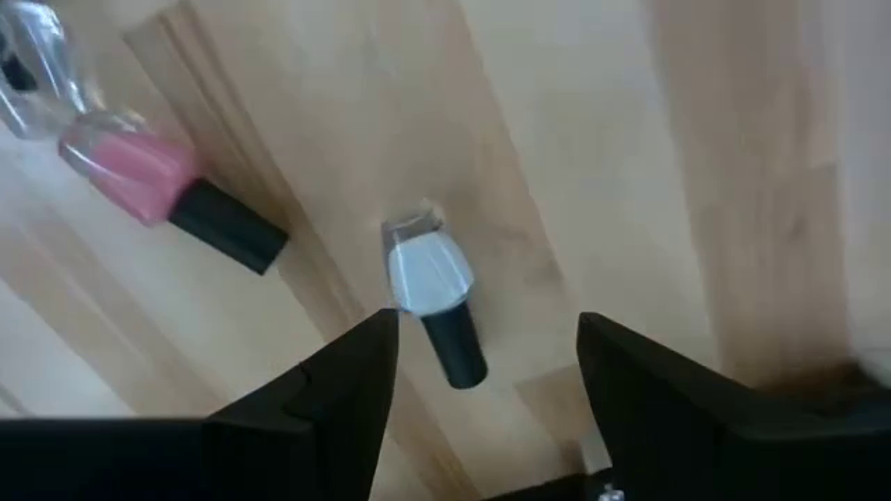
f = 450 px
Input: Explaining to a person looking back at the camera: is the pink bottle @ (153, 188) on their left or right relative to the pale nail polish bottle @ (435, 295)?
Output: Right.
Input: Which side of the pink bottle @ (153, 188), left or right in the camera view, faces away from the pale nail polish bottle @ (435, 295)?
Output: Left.
